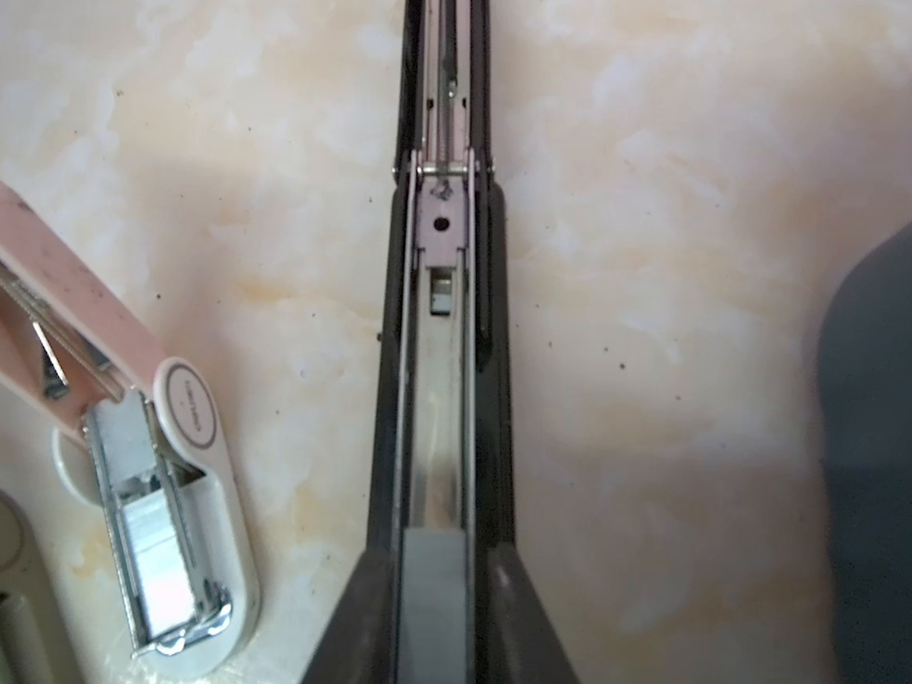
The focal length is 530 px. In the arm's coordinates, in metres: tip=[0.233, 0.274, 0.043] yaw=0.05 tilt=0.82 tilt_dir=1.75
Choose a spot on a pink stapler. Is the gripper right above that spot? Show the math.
Pink stapler: at (26, 269)
Where the gripper would land: (431, 575)
Error right in the picture ≈ -0.071 m
Error up in the picture ≈ 0.050 m
Picture right, in the arm's axes = (cos(yaw), sin(yaw)) = (cos(0.05), sin(0.05)) = (0.999, 0.050)
Picture up, in the arm's axes = (-sin(yaw), cos(yaw)) = (-0.050, 0.999)
Move = error right × picture right + error up × picture up = -0.071 × (0.999, 0.050) + 0.050 × (-0.050, 0.999) = (-0.073, 0.046) m
New position = tip + move = (0.233, 0.274) + (-0.073, 0.046) = (0.160, 0.320) m
Length of the move = √((-0.073)² + 0.046²) = 0.086 m
Lined up (within 0.02 m)? 0.086 ≥ 0.02, so no
